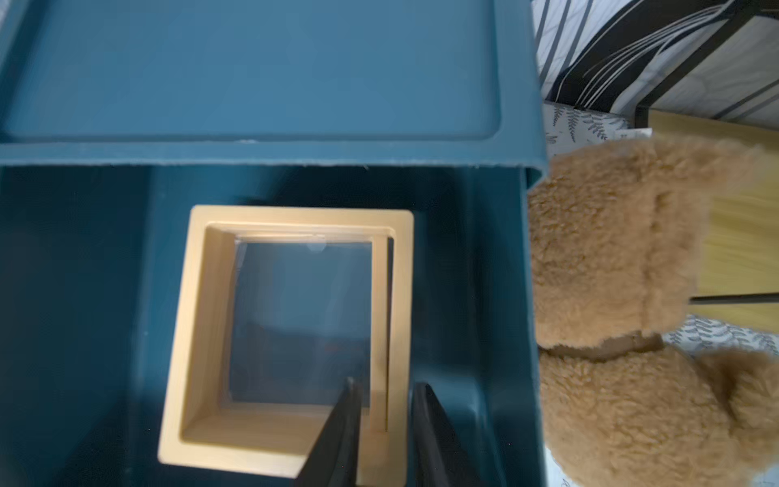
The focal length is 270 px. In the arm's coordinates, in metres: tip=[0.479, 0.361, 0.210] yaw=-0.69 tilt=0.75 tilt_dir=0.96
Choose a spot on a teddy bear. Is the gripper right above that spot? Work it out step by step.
Teddy bear: at (655, 416)
Going straight down, the gripper lands at: (387, 398)
Offset right in the picture ≈ 0.151 m
Offset up in the picture ≈ -0.024 m
Picture right, in the arm's axes = (cos(yaw), sin(yaw)) = (cos(-0.69), sin(-0.69)) = (0.771, -0.637)
Picture up, in the arm's axes = (-sin(yaw), cos(yaw)) = (0.637, 0.771)
Move = offset right × picture right + offset up × picture up = 0.151 × (0.771, -0.637) + (-0.024) × (0.637, 0.771) = (0.101, -0.115) m
Goal = tip + move = (0.479, 0.361) + (0.101, -0.115) = (0.580, 0.246) m
Length of the move = √(0.101² + (-0.115)²) = 0.153 m
Lined up (within 0.02 m)? 0.153 ≥ 0.02, so no
